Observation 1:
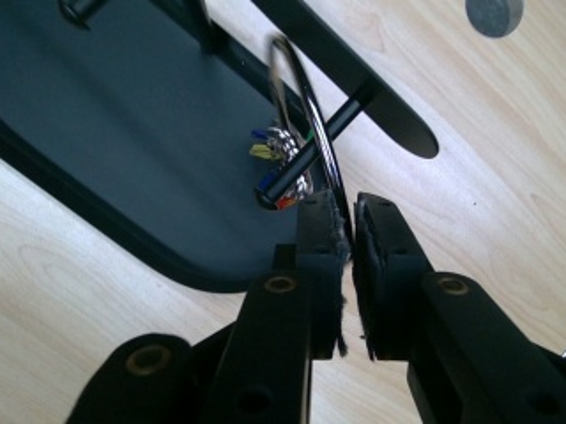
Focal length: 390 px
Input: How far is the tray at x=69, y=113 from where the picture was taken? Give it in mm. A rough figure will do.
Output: Around 283 mm.
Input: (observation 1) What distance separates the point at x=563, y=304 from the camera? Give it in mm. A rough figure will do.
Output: Around 320 mm.
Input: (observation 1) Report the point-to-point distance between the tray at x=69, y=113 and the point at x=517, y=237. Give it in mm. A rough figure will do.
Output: Around 363 mm.
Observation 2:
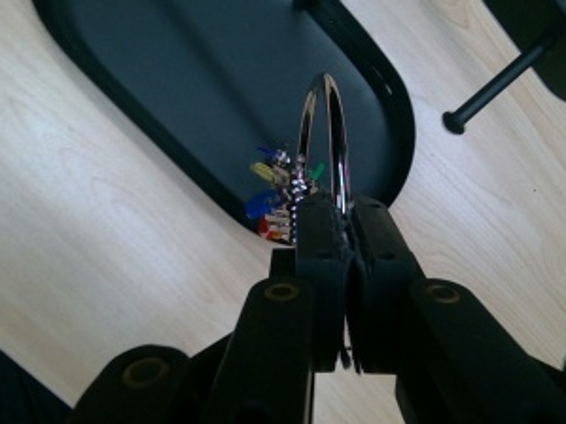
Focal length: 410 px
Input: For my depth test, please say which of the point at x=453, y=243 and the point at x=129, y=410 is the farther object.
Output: The point at x=453, y=243.
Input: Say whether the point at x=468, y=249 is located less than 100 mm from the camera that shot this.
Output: No.
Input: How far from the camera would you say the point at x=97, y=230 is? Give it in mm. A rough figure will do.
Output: Around 311 mm.
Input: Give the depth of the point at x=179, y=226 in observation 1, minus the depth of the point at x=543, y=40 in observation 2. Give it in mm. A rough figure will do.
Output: 172 mm.
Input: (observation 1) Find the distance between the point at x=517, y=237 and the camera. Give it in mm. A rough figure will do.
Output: Around 312 mm.
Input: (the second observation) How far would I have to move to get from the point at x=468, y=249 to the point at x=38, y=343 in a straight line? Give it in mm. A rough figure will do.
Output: Around 344 mm.
